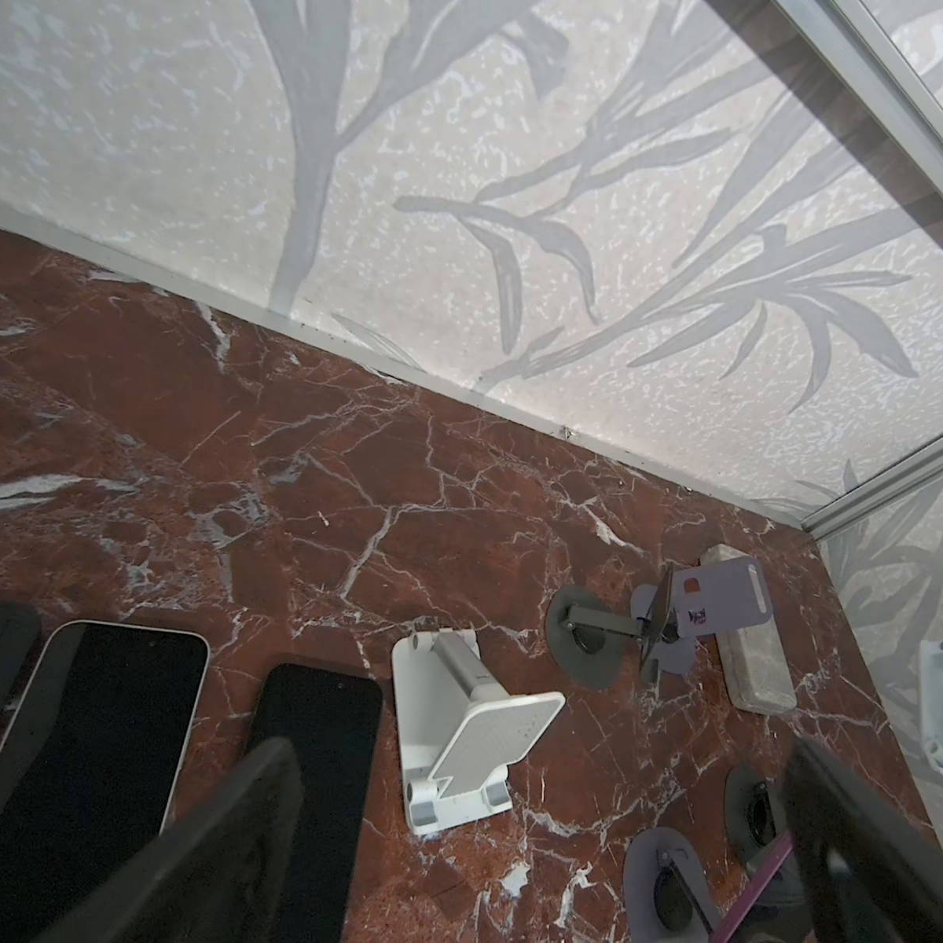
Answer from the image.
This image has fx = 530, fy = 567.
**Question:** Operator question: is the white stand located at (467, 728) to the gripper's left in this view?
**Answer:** Yes.

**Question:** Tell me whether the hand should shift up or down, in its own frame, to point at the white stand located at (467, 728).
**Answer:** Shift down.

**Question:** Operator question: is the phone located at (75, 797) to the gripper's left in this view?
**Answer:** Yes.

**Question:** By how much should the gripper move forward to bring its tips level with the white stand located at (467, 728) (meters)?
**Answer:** 0.126 m.

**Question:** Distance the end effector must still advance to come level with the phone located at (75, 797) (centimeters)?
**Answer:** 8.9 cm more.

